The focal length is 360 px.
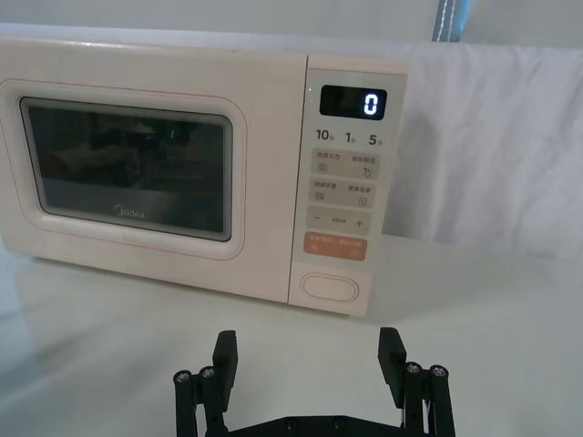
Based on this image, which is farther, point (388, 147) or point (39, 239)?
point (39, 239)

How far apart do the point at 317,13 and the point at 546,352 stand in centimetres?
72.7

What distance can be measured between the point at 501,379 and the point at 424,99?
434 millimetres

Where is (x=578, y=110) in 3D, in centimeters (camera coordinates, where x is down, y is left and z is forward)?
(-16.8, -43.9, 54.1)

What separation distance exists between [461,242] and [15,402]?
65.3 centimetres

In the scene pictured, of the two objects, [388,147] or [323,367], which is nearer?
[388,147]

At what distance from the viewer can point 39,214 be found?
1.297 ft

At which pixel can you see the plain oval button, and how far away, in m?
[328, 286], 0.356 m

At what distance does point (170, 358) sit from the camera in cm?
31.2

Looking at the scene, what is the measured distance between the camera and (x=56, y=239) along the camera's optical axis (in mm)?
403

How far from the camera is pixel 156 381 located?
289mm

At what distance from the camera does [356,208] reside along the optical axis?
0.322m

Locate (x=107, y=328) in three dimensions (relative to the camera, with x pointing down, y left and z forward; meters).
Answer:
(0.102, 0.174, 0.338)

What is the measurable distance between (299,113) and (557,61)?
0.474 m

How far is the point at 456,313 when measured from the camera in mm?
407

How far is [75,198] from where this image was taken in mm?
383

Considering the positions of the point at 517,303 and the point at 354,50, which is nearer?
the point at 517,303

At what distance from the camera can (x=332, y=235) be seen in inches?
13.19
